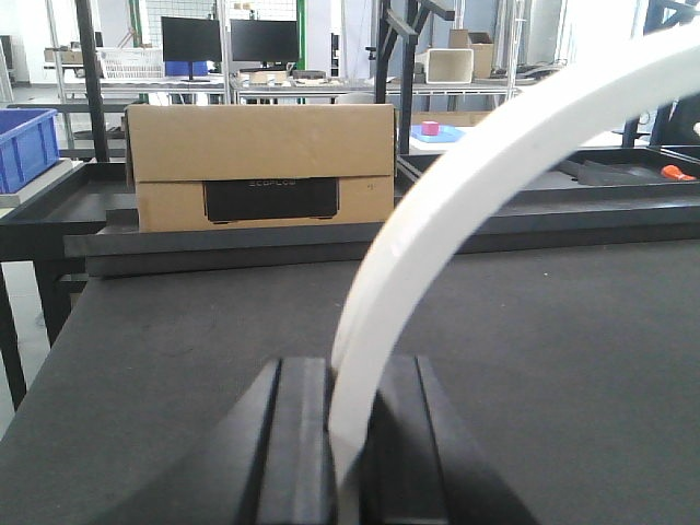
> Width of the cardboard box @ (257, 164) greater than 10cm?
yes
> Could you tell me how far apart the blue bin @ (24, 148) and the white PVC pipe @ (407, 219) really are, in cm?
163.0cm
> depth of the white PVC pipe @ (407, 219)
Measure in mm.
85mm
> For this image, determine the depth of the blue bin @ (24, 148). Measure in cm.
145.3cm
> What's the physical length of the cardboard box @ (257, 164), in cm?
45.1cm
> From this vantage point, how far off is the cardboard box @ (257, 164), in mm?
930mm
